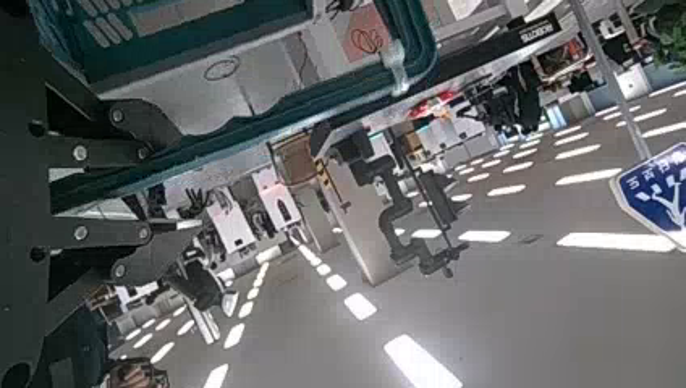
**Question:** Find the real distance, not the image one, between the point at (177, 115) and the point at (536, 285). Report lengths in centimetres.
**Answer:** 351.0

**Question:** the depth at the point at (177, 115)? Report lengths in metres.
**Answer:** 2.659

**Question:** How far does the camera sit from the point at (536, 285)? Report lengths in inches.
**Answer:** 131.9

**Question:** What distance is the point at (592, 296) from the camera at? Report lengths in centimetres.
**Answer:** 283.7

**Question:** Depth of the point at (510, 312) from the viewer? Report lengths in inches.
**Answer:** 123.6

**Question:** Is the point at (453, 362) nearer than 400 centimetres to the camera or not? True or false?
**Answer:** True.

